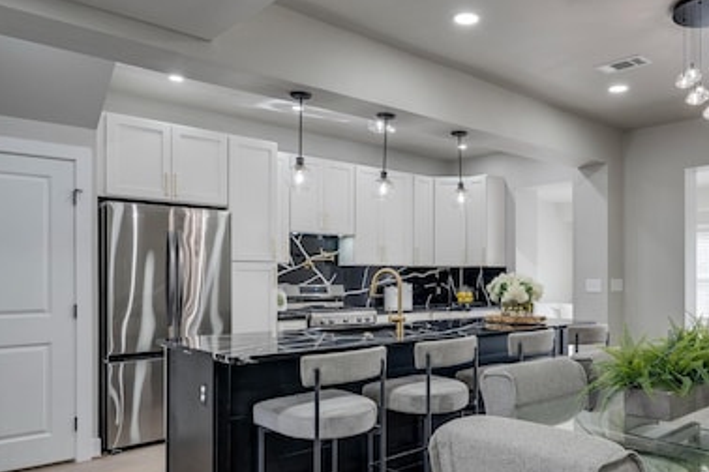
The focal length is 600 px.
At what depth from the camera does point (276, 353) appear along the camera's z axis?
112 inches

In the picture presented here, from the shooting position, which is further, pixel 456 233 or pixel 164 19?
pixel 456 233

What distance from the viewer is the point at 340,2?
3181 mm

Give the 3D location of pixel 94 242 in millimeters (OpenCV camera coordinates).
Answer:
(-1758, 60, 4441)

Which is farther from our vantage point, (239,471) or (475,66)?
(475,66)

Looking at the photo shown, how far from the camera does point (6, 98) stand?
4.02 meters

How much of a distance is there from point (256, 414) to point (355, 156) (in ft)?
13.4

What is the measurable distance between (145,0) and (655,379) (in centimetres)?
253

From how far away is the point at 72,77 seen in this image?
156 inches

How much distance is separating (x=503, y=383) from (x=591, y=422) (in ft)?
1.22

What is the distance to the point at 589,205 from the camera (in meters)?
5.41

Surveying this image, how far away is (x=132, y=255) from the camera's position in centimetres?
452

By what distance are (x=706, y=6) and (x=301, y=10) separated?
2.08m

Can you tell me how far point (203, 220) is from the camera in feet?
15.8

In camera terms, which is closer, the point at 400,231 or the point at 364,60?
the point at 364,60

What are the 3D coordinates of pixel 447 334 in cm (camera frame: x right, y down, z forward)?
(58, 61, 361)

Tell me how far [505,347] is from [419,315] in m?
1.91

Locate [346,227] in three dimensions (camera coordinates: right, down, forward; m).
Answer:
(-0.06, -0.08, 6.07)

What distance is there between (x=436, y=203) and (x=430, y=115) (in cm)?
284

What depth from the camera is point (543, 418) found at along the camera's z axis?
85.3 inches

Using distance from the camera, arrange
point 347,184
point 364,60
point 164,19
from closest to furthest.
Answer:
point 164,19 → point 364,60 → point 347,184

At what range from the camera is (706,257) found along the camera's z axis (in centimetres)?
801

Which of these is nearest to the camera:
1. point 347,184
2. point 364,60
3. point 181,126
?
point 364,60
